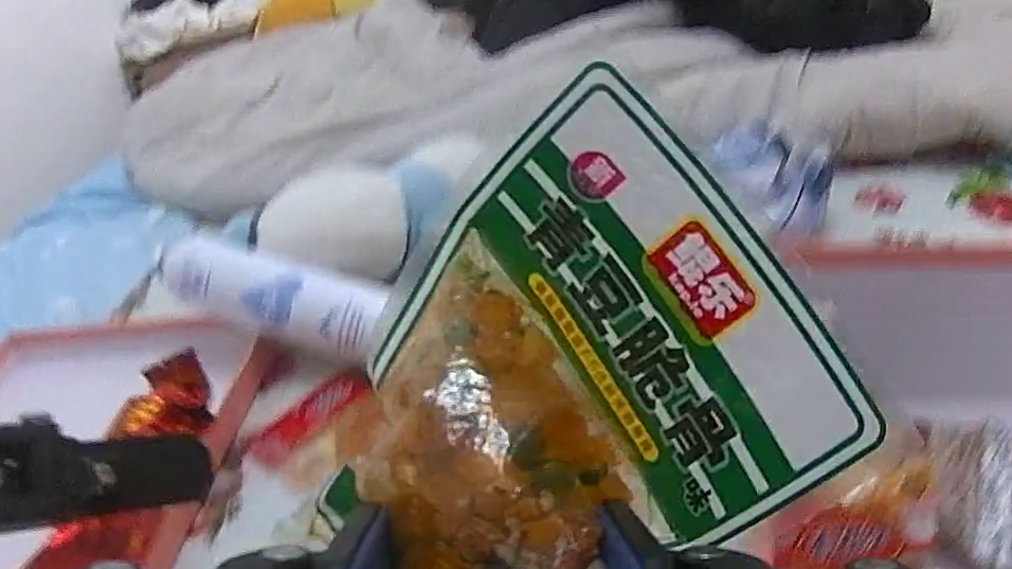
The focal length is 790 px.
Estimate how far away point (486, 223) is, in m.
0.158
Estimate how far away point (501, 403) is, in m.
0.141
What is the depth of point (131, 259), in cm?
86.4
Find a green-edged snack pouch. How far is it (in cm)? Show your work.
Position in the image: (600, 333)
Edge pixels: (397, 546), (757, 235)
Span in pixels = √((757 − 397)² + (546 − 235)²) = 476 px
Real span ≈ 8.4 cm
Distance = focal length × real span ÷ span in pixels = 790 × 8.4 ÷ 476 = 13.9 cm
